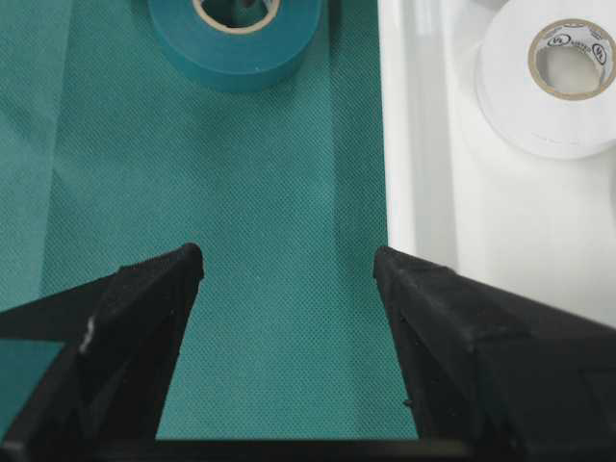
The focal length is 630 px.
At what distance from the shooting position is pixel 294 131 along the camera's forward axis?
273mm

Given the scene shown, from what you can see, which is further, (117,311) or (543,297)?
(543,297)

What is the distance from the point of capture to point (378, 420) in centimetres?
25.4

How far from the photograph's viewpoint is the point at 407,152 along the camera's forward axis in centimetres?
23.4

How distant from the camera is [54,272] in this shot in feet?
0.81

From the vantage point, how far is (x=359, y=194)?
27.1cm

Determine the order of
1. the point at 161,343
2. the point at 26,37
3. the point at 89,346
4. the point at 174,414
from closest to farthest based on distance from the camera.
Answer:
the point at 89,346
the point at 161,343
the point at 174,414
the point at 26,37

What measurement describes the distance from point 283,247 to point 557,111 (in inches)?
4.98

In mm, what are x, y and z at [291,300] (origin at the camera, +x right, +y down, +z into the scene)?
(-5, 25, 258)

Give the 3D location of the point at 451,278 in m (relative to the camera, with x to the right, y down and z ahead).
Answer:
(0.029, 0.007, 0.123)

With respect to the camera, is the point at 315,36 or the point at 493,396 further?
the point at 315,36

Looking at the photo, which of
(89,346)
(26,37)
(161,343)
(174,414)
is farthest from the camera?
(26,37)

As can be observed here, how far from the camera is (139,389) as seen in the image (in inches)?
4.76

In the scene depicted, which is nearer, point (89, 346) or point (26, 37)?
point (89, 346)

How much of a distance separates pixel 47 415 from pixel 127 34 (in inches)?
9.00

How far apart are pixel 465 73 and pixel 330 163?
7.8cm

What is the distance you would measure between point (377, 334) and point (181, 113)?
0.412ft

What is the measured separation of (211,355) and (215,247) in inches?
1.73

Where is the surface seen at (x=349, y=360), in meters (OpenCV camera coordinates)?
(0.019, 0.049, 0.257)

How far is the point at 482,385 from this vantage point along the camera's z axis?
92mm

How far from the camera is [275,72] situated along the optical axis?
10.31 inches

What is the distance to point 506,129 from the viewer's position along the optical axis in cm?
26.8

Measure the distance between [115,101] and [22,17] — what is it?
5.4 cm
